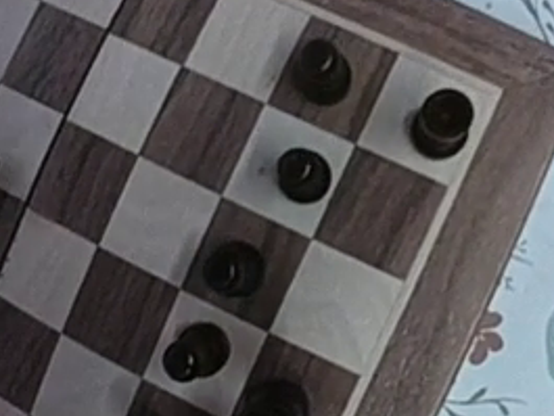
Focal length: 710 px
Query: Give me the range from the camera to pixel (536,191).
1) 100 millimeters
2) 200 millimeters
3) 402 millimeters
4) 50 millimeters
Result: 2
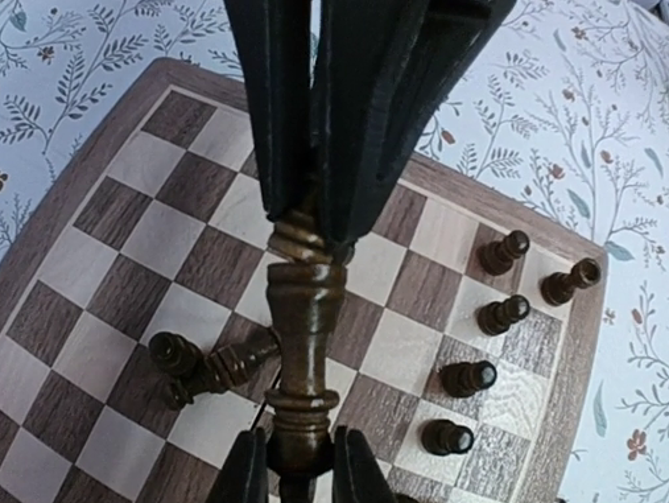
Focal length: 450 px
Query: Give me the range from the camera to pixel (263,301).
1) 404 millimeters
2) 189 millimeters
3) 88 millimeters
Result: 2
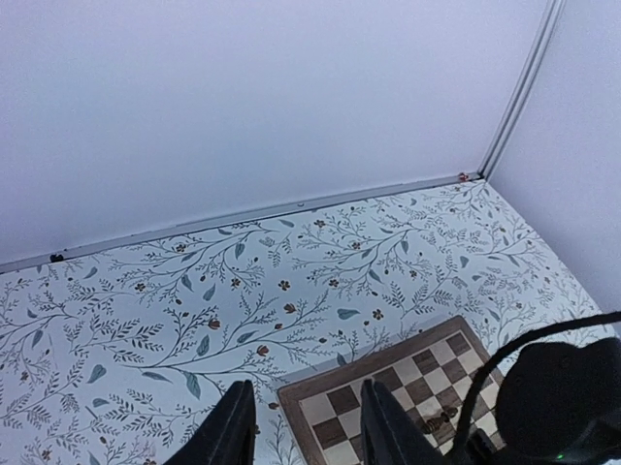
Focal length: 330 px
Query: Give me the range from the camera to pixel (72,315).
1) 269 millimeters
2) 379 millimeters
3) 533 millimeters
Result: 2
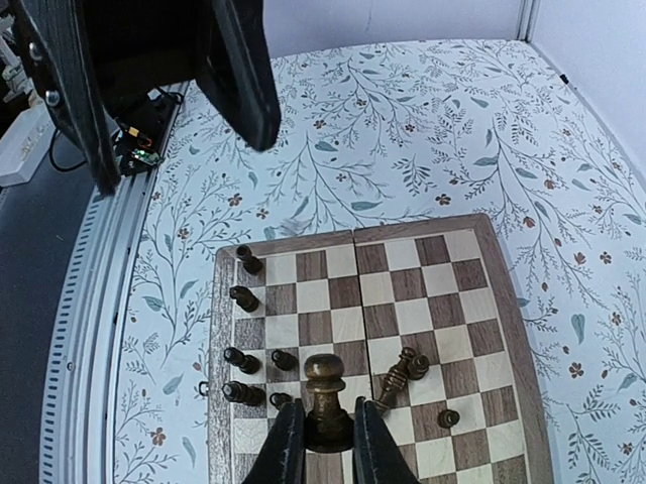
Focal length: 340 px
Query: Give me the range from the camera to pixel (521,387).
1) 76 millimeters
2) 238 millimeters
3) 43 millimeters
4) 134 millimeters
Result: 2
